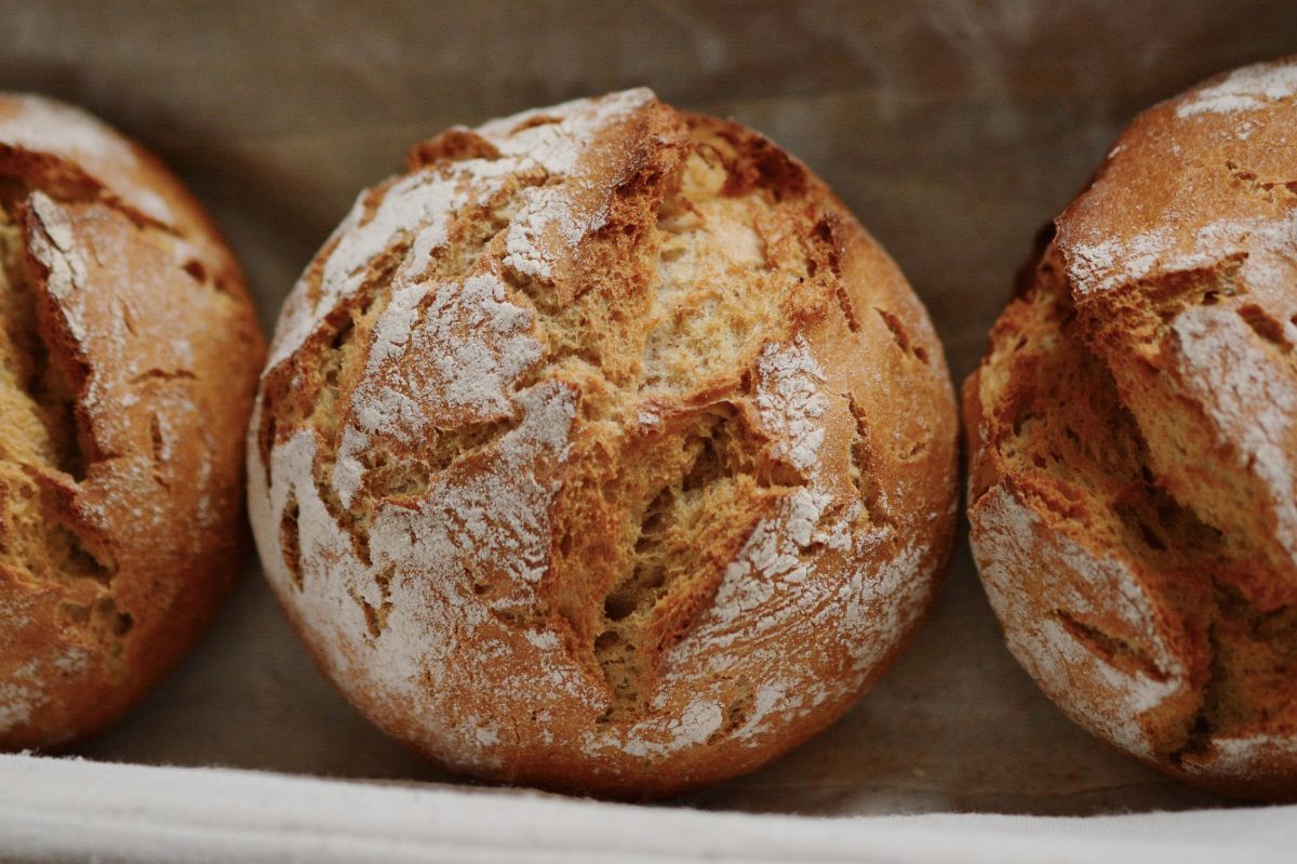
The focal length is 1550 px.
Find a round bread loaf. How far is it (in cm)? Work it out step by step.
Location: (602, 453)
Endpoints: (254, 422), (949, 479)
Span in the image = √((949 - 254)² + (479 - 422)²) = 697 px
Real span ≈ 16.0 cm
Depth = focal length · real span / span in the image = 1550 · 16.0 / 697 = 35.6 cm
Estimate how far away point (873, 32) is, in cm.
41.8
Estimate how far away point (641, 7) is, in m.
0.424
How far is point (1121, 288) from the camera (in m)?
0.343
